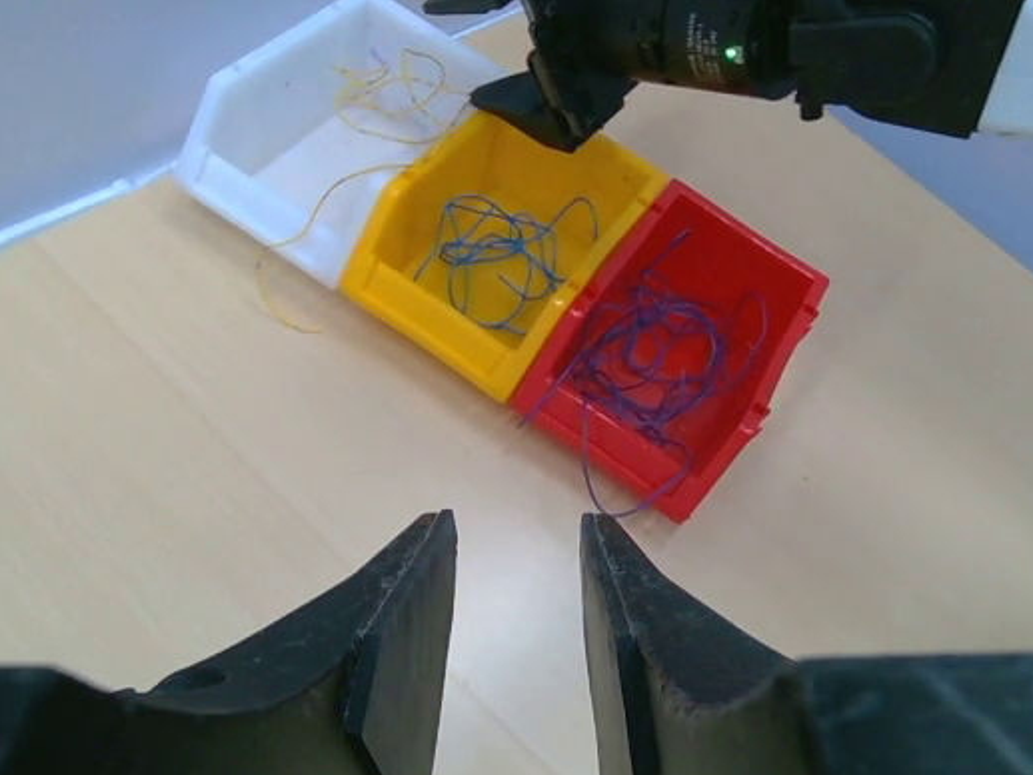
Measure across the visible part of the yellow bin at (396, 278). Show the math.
Real size ≈ 11.8 cm
Opposite edges: (413, 166), (580, 289)
Size in the image = √((580 − 413)² + (289 − 166)²) = 207 px
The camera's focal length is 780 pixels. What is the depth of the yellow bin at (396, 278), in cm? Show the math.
Depth = focal length × real size ÷ size in the image = 780 × 11.8 ÷ 207 = 44.5 cm
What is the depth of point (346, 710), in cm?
7.2
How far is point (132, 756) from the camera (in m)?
0.042
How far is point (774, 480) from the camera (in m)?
0.498
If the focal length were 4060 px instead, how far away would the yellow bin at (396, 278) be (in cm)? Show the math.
Depth = focal length × real size ÷ size in the image = 4060 × 11.8 ÷ 207 = 231.4 cm
